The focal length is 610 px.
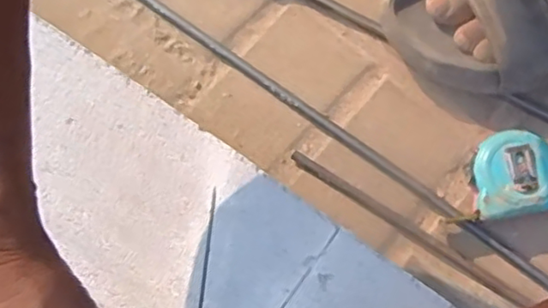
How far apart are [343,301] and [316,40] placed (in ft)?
0.774

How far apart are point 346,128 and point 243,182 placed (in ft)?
0.401

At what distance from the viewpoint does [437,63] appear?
463 mm

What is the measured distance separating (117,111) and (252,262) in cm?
14.6

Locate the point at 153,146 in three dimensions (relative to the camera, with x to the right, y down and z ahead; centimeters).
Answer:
(-8.4, -0.5, 43.1)

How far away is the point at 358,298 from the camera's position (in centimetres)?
39.5

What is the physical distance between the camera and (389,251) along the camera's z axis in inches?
18.63

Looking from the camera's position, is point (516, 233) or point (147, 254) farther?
point (516, 233)

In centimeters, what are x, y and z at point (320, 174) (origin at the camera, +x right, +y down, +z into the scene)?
(3.8, 1.7, 49.5)

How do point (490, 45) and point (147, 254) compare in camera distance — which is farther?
point (490, 45)

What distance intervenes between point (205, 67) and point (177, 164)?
0.425 ft

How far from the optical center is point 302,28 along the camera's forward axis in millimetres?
529

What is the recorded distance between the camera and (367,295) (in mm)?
395

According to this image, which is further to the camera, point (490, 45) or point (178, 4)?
point (178, 4)

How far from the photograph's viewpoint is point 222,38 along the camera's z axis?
1.736ft

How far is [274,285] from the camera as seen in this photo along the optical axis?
0.398 m

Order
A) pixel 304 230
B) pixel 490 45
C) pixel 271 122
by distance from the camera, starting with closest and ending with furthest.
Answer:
pixel 304 230, pixel 490 45, pixel 271 122

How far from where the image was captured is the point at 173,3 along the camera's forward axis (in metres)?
0.540

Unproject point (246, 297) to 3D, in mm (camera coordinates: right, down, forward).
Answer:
(-18, 94, 397)

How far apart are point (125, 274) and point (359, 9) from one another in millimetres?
294

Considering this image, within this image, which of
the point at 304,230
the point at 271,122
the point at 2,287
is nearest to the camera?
the point at 2,287

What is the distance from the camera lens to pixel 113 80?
17.64 inches

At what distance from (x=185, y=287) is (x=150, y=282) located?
0.079 feet
